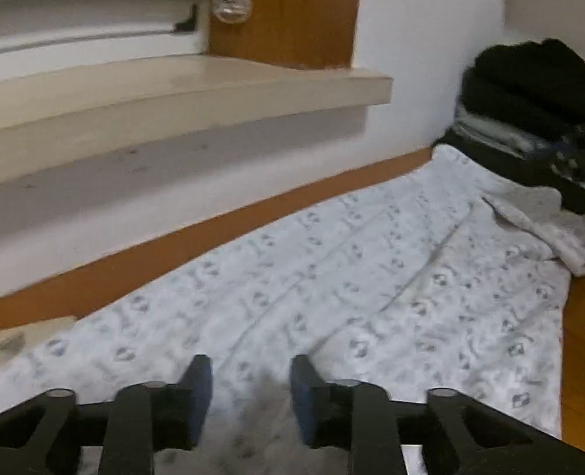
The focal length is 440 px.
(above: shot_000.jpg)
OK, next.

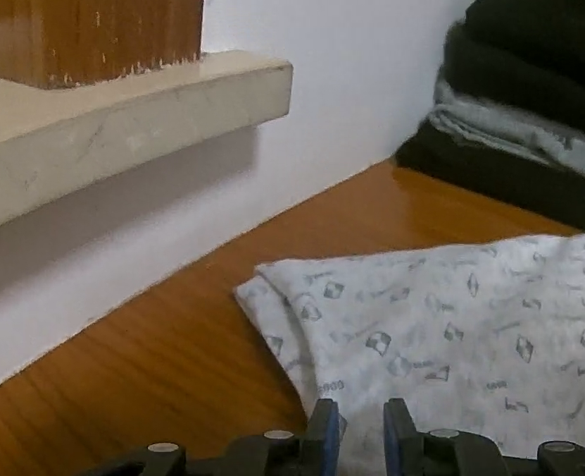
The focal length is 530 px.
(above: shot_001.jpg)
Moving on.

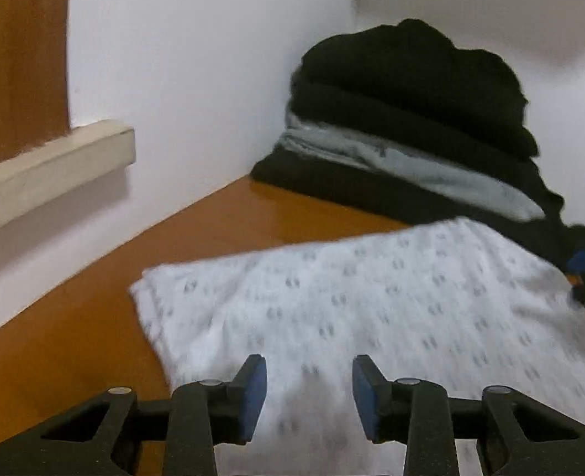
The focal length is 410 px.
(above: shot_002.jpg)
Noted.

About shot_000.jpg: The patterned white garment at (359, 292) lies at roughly 267 mm from the camera.
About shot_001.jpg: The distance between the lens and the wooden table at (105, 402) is 202 mm.
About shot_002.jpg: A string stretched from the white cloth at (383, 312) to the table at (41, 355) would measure 223 mm.
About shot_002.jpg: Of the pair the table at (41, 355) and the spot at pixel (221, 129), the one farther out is the spot at pixel (221, 129).
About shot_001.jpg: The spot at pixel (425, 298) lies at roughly 234 mm from the camera.
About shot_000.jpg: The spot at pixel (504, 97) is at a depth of 592 mm.
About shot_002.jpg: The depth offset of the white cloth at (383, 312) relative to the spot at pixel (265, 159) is -263 mm.
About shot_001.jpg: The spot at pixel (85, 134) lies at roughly 171 mm from the camera.
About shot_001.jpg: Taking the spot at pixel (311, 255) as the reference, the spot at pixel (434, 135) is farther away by 167 mm.
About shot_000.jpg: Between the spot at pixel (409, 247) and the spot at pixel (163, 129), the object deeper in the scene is the spot at pixel (409, 247).
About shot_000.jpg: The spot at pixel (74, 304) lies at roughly 231 mm from the camera.
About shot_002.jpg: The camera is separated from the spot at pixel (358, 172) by 492 mm.
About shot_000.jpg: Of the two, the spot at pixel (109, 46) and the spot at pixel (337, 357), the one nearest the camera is the spot at pixel (337, 357).
